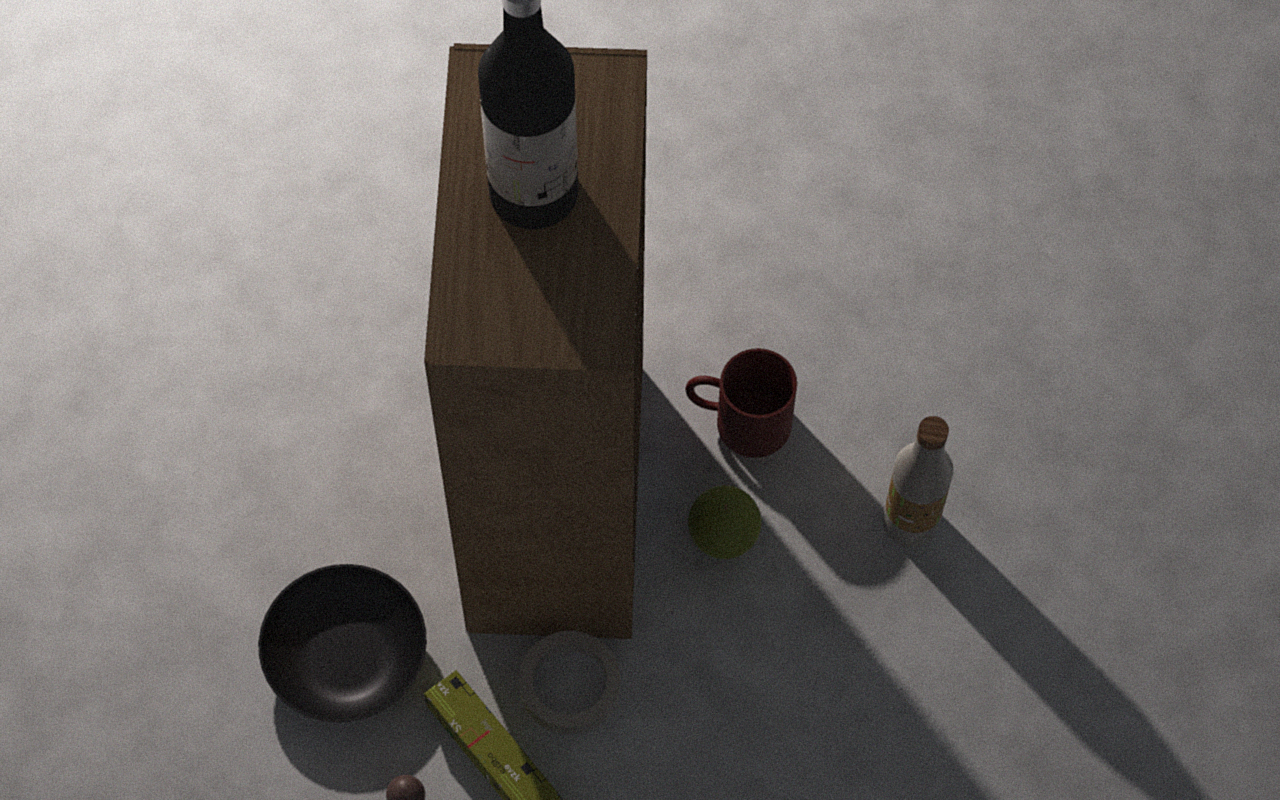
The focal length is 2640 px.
In terms of distance to the camera, between the bowl located at <342, 643> and the bottle located at <529, 120> the larger belongs to the bowl.
From the viewpoint of this photo, pixel <383, 700> is 2.68 m away.
As the crow flies, the bowl located at <342, 643> to the mug located at <752, 401> is 0.51 m.
The mug located at <752, 401> sits 2.85 m from the camera.
